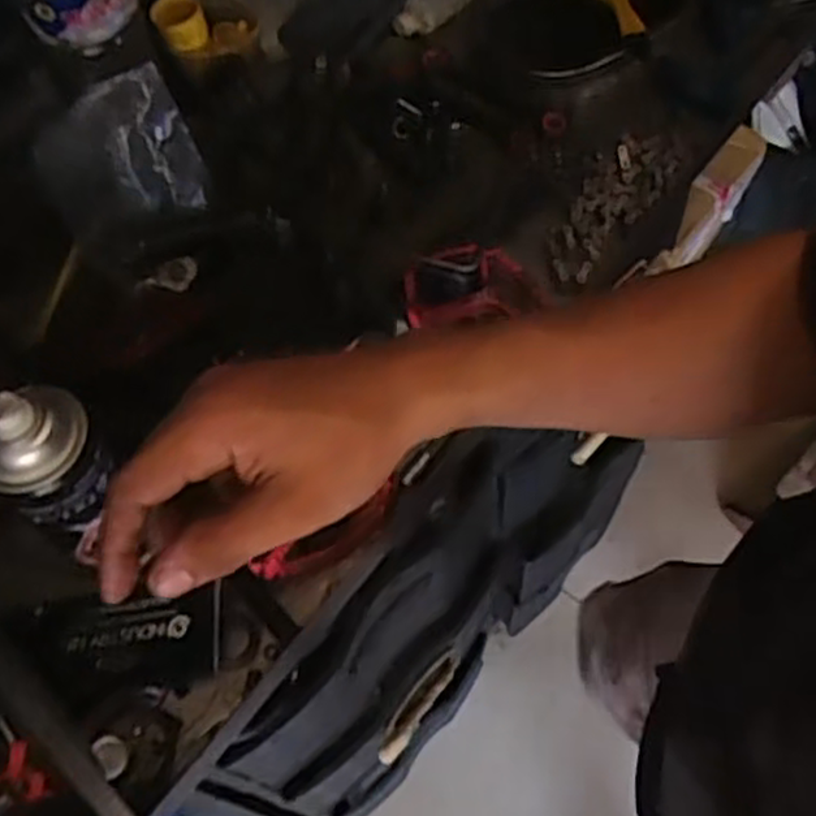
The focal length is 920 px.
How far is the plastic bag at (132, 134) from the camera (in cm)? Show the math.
Edge pixels: (134, 66), (195, 212)
True size ≈ 11.7 cm
Apparent size = √((195 − 134)² + (212 − 66)²) = 158 px
Distance = focal length × true size / apparent size = 920 × 11.7 / 158 = 68.1 cm
